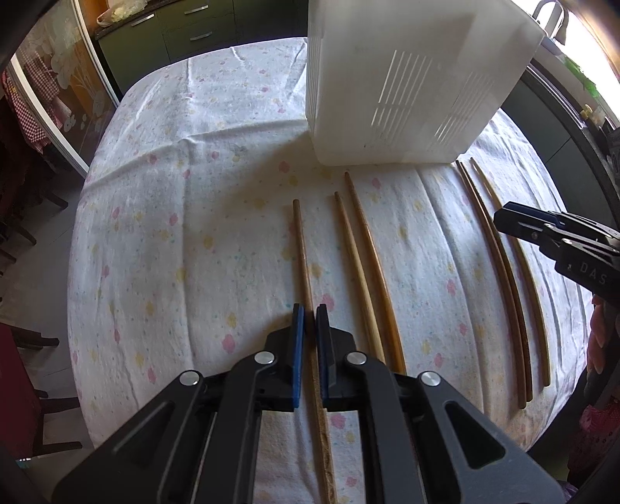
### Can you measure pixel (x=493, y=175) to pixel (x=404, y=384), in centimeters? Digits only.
23.1

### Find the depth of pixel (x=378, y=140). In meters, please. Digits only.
0.141

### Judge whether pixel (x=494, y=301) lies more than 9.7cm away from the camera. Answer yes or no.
Yes.

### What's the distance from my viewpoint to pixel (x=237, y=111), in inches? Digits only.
7.3

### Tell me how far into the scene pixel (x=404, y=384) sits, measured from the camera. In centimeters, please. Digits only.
6.8

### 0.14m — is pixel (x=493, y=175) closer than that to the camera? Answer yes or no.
No.

